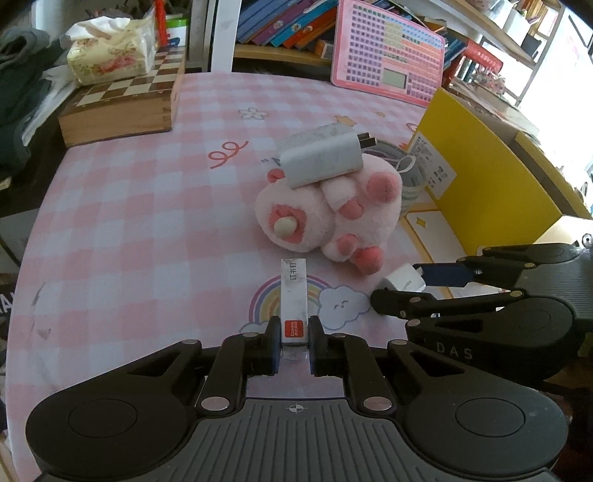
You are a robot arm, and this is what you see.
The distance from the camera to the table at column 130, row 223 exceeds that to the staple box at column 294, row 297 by 4.7 cm.
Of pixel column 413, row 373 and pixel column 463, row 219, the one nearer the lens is pixel column 413, row 373.
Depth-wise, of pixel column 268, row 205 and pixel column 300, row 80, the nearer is pixel column 268, row 205.
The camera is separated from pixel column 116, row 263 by 17.3 cm.
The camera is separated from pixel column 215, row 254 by 19.8 cm.
